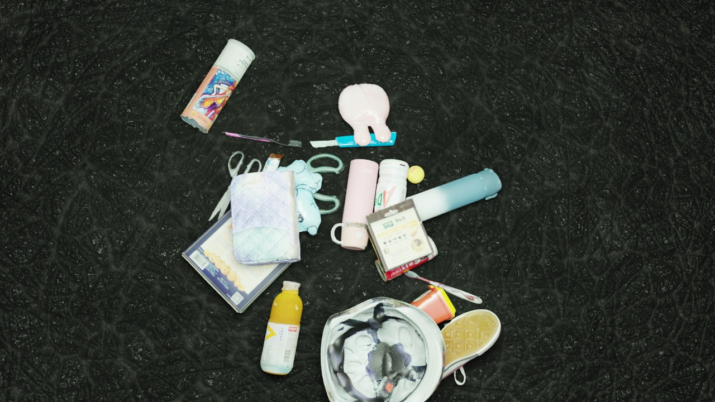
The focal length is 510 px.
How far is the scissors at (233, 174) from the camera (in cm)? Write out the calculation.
Opposite edges: (258, 159), (207, 220)
Actual size across the line of sight ≈ 17.9 cm
Apparent size = √((258 - 207)² + (220 - 159)²) = 80 px
Distance from the camera = focal length × actual size / apparent size = 510 × 17.9 / 80 = 114.1 cm
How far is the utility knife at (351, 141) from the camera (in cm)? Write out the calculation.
Opposite edges: (310, 144), (396, 138)
Actual size across the line of sight ≈ 20.1 cm
Apparent size = √((396 - 310)² + (144 - 138)²) = 86 px
Distance from the camera = focal length × actual size / apparent size = 510 × 20.1 / 86 = 119.2 cm
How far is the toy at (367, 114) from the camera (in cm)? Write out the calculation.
Opposite edges: (364, 83), (364, 146)
Actual size across the line of sight ≈ 14.6 cm
Apparent size = 146 - 83 = 63 px
Distance from the camera = focal length × actual size / apparent size = 510 × 14.6 / 63 = 118.2 cm
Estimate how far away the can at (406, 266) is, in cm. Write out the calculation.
Opposite edges: (378, 272), (436, 245)
Actual size across the line of sight ≈ 14.3 cm
Apparent size = √((436 - 378)² + (272 - 245)²) = 64 px
Distance from the camera = focal length × actual size / apparent size = 510 × 14.3 / 64 = 114.0 cm
